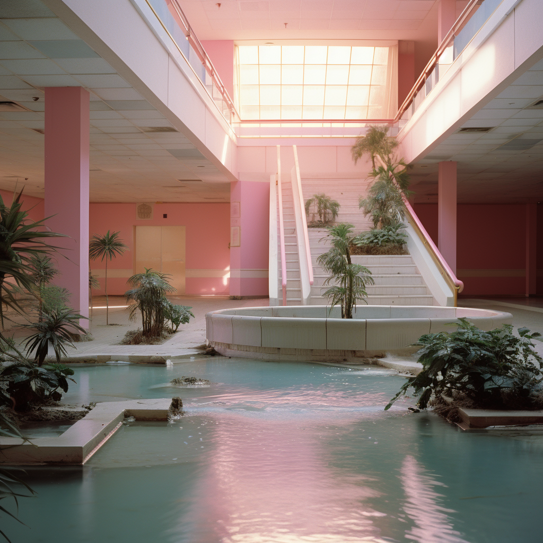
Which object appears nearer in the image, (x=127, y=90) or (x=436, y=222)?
(x=127, y=90)

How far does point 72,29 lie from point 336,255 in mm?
4262

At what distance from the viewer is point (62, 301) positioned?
23.5ft

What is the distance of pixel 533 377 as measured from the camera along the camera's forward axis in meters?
4.06

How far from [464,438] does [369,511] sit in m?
1.39

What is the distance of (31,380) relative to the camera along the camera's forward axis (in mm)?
4117

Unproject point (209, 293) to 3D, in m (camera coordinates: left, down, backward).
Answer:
(2.41, 0.85, -20.86)

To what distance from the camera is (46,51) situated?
6473 millimetres

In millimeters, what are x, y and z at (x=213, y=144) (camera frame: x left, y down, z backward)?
(1357, -2995, -12703)

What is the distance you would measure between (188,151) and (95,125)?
9.19 feet

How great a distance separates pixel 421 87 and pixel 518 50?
20.6 ft

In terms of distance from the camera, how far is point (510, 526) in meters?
2.43

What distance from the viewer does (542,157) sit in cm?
1274

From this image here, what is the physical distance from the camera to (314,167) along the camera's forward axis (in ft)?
56.6

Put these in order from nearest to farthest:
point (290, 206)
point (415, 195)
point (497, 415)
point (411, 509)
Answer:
1. point (411, 509)
2. point (497, 415)
3. point (290, 206)
4. point (415, 195)

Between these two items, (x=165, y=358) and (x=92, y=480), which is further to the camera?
(x=165, y=358)

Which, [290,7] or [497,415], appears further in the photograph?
[290,7]

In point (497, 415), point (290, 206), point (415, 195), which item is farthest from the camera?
point (415, 195)

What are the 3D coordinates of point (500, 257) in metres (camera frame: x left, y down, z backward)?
(-9.21, -0.57, -21.69)

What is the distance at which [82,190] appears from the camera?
7.97m

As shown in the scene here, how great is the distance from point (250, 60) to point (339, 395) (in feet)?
61.0

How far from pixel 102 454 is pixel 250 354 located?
3.81 metres

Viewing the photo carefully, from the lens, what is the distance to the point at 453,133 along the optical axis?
10.8 m
